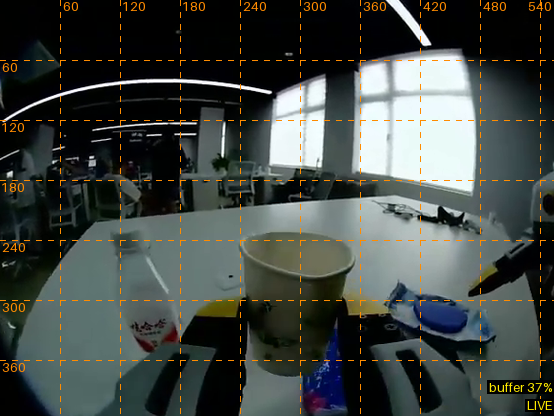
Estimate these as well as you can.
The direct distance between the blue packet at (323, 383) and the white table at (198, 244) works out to 461 mm.
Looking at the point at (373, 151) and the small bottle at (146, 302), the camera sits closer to the small bottle at (146, 302).
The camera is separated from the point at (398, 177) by 2196 mm.
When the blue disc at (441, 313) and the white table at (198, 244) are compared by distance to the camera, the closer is the blue disc.
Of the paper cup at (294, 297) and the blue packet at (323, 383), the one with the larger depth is the blue packet.
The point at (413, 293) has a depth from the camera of 288 mm.
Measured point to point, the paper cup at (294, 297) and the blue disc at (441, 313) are 324 mm apart.
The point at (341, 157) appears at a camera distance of 2927 mm.
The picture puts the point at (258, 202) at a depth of 3402 mm.
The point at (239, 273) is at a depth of 394 mm.
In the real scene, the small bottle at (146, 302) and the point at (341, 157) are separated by 3124 mm, point to point.
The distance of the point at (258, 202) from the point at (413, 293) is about 3174 mm.
